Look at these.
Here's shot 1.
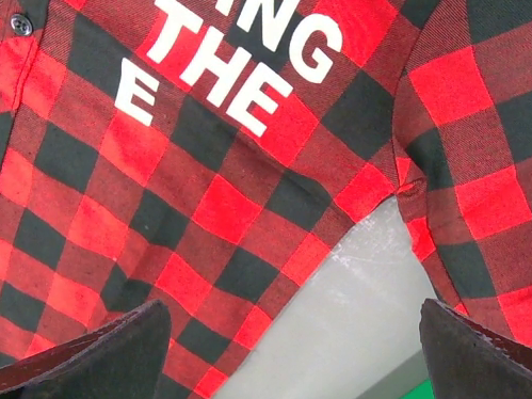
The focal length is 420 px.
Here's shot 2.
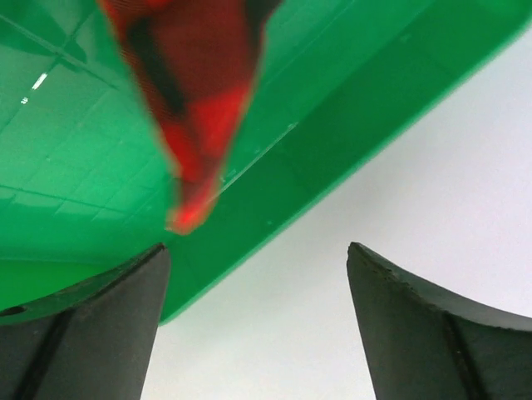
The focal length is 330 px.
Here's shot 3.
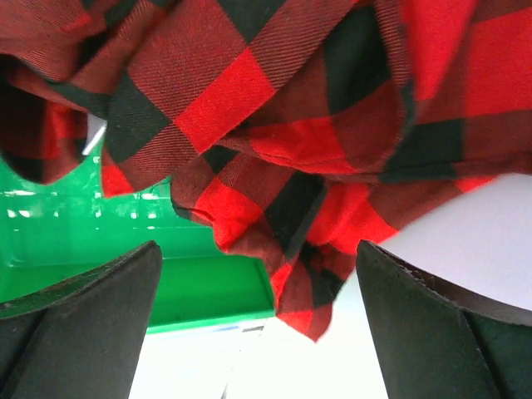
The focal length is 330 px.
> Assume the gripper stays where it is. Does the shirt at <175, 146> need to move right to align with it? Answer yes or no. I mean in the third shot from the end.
yes
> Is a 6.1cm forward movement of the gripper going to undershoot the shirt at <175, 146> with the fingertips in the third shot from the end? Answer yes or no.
yes
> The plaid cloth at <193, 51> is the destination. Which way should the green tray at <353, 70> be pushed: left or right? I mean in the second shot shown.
left
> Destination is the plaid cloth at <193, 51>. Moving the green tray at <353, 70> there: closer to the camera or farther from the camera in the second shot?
closer
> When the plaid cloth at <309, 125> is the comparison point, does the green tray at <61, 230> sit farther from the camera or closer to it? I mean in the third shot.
farther
